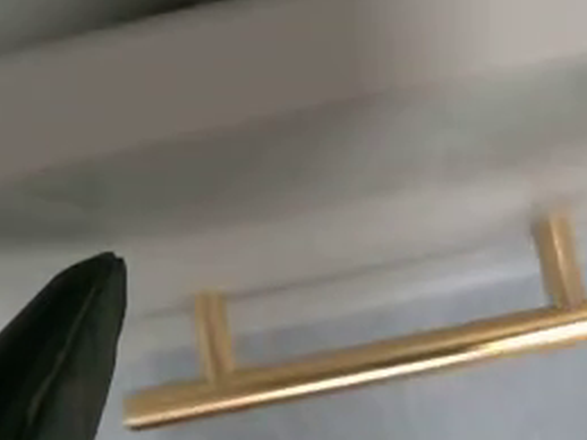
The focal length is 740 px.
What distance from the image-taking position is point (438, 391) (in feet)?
1.99

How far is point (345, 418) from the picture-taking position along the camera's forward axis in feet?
2.01

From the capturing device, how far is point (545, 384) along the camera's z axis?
0.59 metres

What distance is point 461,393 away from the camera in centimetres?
60.1
